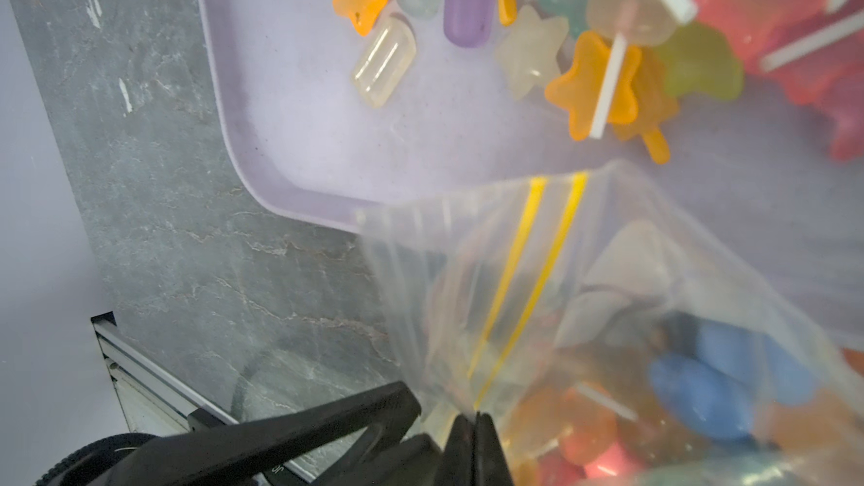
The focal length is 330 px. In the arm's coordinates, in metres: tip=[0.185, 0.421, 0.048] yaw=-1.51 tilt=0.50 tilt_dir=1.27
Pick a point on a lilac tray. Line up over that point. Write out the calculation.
Lilac tray: pixel (827, 224)
Spot straight below the gripper: (489, 406)
Error right in the picture ≈ 0.075 m
Error up in the picture ≈ 0.061 m
Picture right, in the arm's axes = (cos(yaw), sin(yaw)) = (cos(-1.51), sin(-1.51)) = (0.061, -0.998)
Picture up, in the arm's axes = (-sin(yaw), cos(yaw)) = (0.998, 0.061)
Move = error right * picture right + error up * picture up = 0.075 * (0.061, -0.998) + 0.061 * (0.998, 0.061) = (0.065, -0.071) m
Goal = tip + move = (0.185, 0.421) + (0.065, -0.071) = (0.250, 0.350) m
Distance to move = sqrt(0.065^2 + (-0.071)^2) = 0.096 m
Already lined up (within 0.02 m)? 0.096 >= 0.02, so no
